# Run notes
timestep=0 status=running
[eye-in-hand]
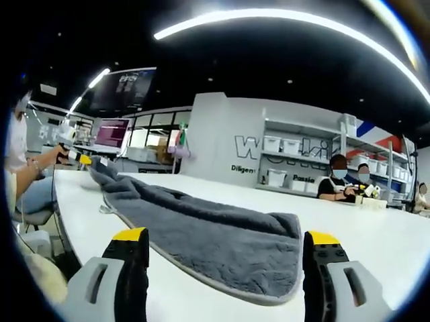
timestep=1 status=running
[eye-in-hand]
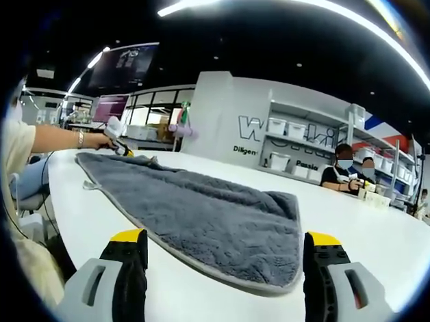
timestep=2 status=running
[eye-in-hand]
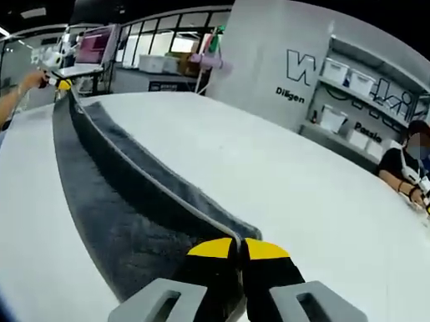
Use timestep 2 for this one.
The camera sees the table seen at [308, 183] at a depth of 0.41 meters.
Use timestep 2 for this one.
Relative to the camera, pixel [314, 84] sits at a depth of 1.56 meters.
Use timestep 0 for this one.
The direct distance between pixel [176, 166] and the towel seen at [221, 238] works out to 3.02 meters.
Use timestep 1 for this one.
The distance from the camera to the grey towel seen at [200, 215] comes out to 0.22 meters.
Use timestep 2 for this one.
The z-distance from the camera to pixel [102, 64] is 0.70 meters.
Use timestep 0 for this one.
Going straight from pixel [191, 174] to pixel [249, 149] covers 1.37 meters.
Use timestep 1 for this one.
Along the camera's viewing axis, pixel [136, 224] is 0.16 meters out.
